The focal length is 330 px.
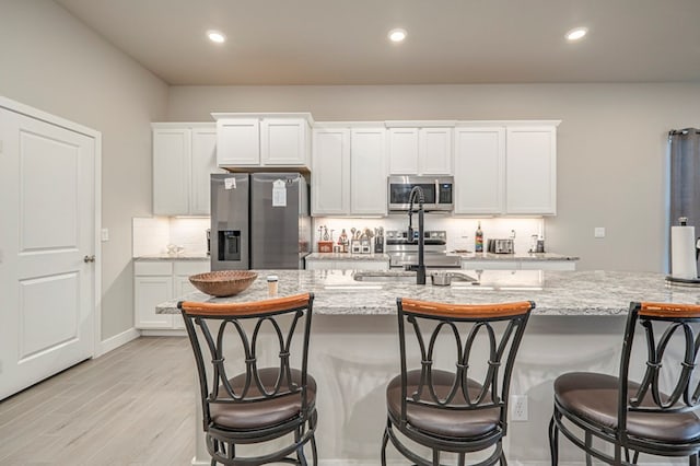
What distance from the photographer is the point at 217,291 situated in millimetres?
1520

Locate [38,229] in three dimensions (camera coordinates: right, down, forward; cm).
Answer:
(-251, -3, 270)

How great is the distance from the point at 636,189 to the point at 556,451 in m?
4.27

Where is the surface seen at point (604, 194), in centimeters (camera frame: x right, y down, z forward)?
(329, -50, 433)

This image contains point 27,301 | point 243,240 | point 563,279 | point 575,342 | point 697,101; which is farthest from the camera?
point 697,101

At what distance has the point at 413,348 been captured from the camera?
5.37 feet

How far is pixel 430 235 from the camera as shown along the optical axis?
171 inches

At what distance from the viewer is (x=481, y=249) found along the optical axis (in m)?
4.29

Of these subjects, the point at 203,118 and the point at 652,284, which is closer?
the point at 652,284

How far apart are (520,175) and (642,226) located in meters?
1.85

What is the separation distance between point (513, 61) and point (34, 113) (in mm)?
4563

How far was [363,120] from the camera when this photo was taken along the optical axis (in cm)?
441

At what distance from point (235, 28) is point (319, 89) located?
145 centimetres

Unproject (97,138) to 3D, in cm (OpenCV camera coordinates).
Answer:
(-248, -93, 330)

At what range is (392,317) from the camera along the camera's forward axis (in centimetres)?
163

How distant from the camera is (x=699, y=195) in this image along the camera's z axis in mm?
4059

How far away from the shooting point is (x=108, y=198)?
3.45m

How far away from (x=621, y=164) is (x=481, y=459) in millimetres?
4392

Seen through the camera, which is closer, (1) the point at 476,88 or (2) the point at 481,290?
(2) the point at 481,290

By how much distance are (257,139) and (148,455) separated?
304 centimetres

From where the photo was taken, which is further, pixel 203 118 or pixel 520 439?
pixel 203 118

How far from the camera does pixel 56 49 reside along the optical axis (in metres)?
2.85

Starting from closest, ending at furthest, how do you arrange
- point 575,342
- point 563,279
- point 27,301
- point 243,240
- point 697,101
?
point 575,342, point 563,279, point 27,301, point 243,240, point 697,101
